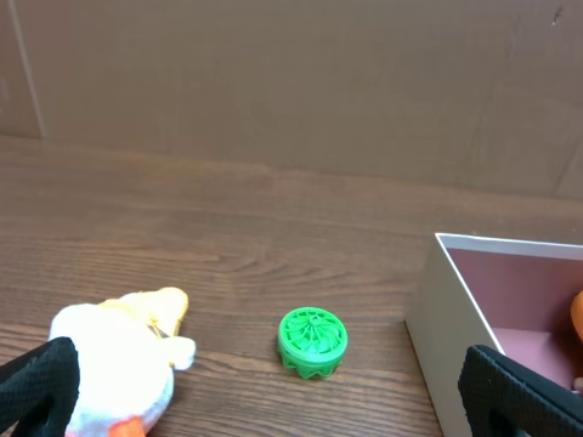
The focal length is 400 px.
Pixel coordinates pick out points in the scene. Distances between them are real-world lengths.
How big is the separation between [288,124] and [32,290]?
1.290ft

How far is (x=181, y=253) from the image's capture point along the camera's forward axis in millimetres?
402

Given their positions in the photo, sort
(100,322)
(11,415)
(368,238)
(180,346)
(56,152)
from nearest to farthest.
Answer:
(11,415) < (100,322) < (180,346) < (368,238) < (56,152)

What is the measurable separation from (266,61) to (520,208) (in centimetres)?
41.7

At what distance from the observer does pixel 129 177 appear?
1.752 ft

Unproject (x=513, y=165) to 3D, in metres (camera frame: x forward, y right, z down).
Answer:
(0.603, 0.331, -0.079)

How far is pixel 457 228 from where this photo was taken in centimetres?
50.7

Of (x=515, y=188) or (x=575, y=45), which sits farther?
(x=515, y=188)

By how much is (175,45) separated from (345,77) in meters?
0.24

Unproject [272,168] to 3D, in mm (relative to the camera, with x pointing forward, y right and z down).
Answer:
(612, -30, -78)

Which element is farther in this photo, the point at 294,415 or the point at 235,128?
the point at 235,128

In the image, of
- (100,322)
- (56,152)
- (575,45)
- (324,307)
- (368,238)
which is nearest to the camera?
(100,322)

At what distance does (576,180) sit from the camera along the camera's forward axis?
0.61m

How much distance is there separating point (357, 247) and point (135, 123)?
1.281 ft

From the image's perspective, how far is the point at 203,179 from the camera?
1.818 feet

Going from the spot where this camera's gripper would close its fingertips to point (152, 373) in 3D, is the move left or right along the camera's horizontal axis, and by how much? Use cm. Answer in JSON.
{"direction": "left", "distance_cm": 7.1}

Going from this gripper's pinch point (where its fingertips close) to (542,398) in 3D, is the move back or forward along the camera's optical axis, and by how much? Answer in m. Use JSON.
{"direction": "back", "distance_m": 0.025}

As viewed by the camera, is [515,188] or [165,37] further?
[515,188]

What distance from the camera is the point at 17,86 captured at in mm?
575

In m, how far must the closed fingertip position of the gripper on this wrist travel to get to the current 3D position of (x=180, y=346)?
0.17

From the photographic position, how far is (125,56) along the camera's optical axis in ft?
1.79

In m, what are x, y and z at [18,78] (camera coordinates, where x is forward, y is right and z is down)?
(0.569, -0.410, -0.211)

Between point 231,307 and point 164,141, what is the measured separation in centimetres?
36.2

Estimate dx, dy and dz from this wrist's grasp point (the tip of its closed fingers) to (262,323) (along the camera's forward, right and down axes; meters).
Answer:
(0.236, -0.019, 0.054)

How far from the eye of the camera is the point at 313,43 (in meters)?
0.53

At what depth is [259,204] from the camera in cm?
50.7

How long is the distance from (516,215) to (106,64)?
618mm
